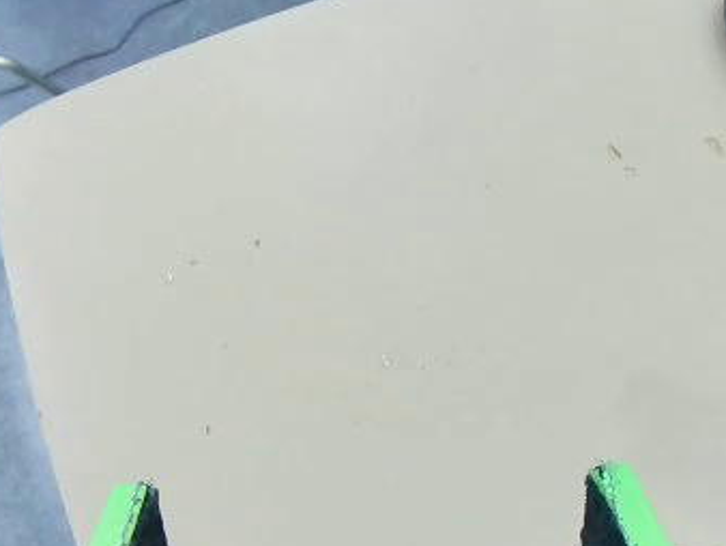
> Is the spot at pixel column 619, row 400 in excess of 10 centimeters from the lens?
yep
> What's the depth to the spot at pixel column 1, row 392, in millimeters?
approx. 1290 millimeters
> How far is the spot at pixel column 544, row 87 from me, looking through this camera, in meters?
approx. 0.406 meters
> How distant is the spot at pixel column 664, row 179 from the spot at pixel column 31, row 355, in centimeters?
approx. 33.0 centimeters
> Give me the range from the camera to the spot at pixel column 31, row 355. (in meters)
approx. 0.357 meters
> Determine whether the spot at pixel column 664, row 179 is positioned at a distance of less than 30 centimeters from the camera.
nope
